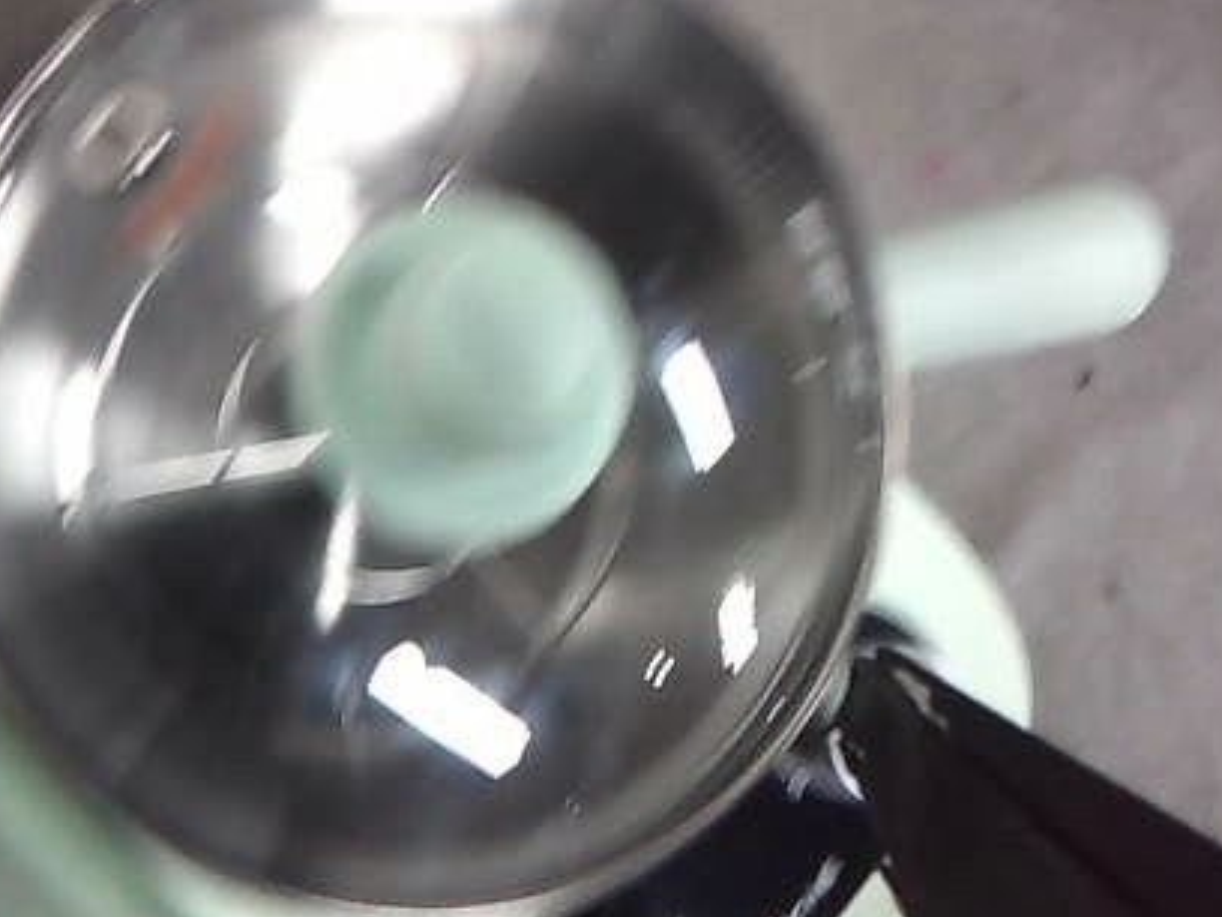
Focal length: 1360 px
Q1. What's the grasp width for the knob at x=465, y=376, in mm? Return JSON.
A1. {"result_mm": 46}

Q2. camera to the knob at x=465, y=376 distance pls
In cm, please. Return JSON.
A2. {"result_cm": 17.4}

